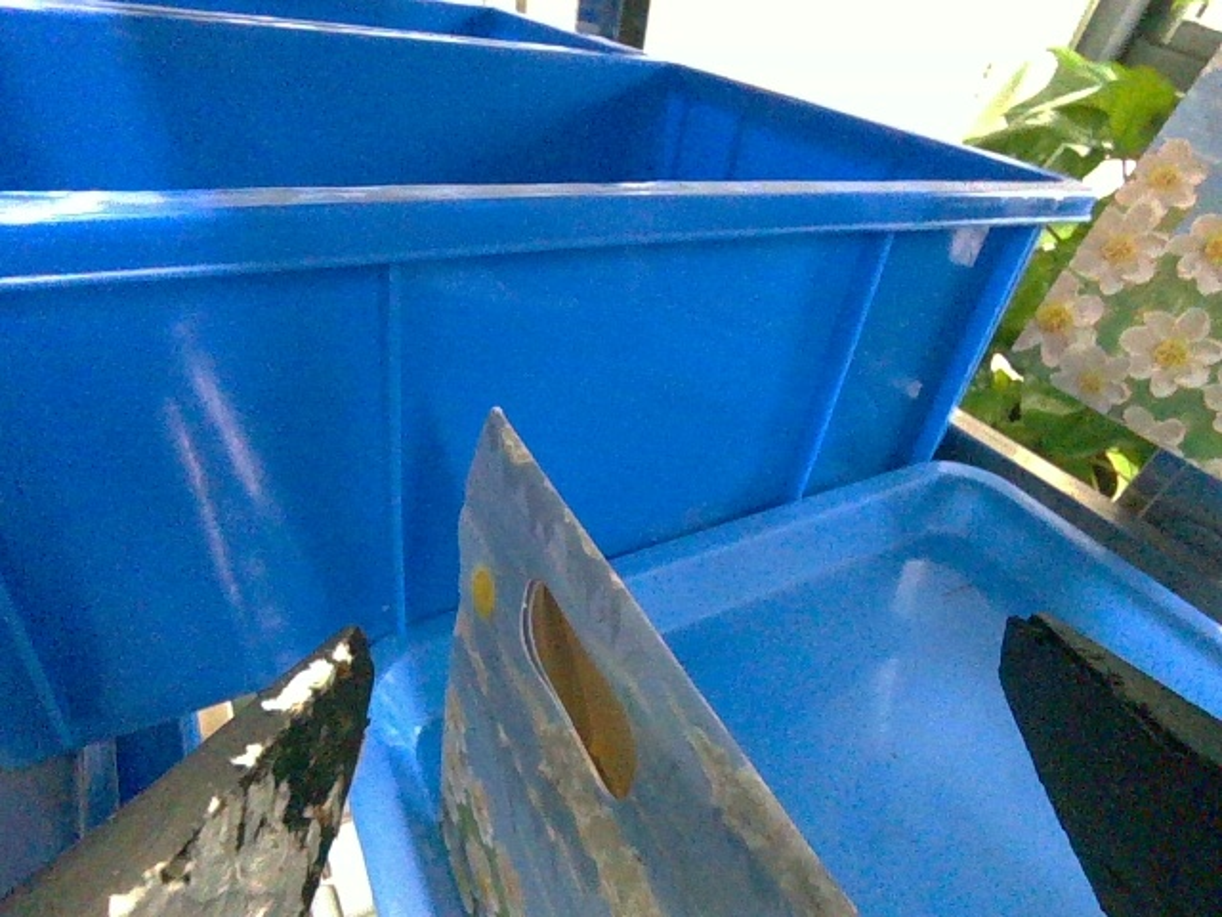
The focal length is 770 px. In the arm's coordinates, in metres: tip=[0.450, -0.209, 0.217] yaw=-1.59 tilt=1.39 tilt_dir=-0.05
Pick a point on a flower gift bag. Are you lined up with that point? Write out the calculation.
Flower gift bag: pixel (600, 793)
Where the gripper would land if lowered vertically: (677, 697)
Offset right in the picture ≈ -0.007 m
Offset up in the picture ≈ 0.001 m
Picture right, in the arm's axes = (cos(yaw), sin(yaw)) = (cos(-1.59), sin(-1.59)) = (-0.019, -1.000)
Picture up, in the arm's axes = (-sin(yaw), cos(yaw)) = (1.000, -0.019)
Move = offset right × picture right + offset up × picture up = -0.007 × (-0.019, -1.000) + 0.001 × (1.000, -0.019) = (0.001, 0.007) m
Goal = tip + move = (0.450, -0.209) + (0.001, 0.007) = (0.451, -0.202) m
Distance to move = √(0.001² + 0.007²) = 0.007 m
Lined up (within 0.02 m)? 0.007 < 0.02, so yes
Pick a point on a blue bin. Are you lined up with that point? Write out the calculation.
Blue bin: pixel (722, 291)
Where the gripper would land if lowered vertically: (677, 697)
Offset right in the picture ≈ 0.032 m
Offset up in the picture ≈ 0.184 m
Picture right, in the arm's axes = (cos(yaw), sin(yaw)) = (cos(-1.59), sin(-1.59)) = (-0.019, -1.000)
Picture up, in the arm's axes = (-sin(yaw), cos(yaw)) = (1.000, -0.019)
Move = offset right × picture right + offset up × picture up = 0.032 × (-0.019, -1.000) + 0.184 × (1.000, -0.019) = (0.183, -0.035) m
Goal = tip + move = (0.450, -0.209) + (0.183, -0.035) = (0.633, -0.244) m
Distance to move = √(0.183² + (-0.035)²) = 0.186 m
Lined up (within 0.02 m)? 0.186 ≥ 0.02, so no
